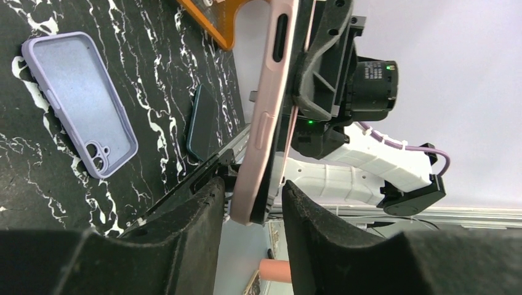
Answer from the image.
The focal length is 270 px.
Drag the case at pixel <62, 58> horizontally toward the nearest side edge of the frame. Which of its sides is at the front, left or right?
left
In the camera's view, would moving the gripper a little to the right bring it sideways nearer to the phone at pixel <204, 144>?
no
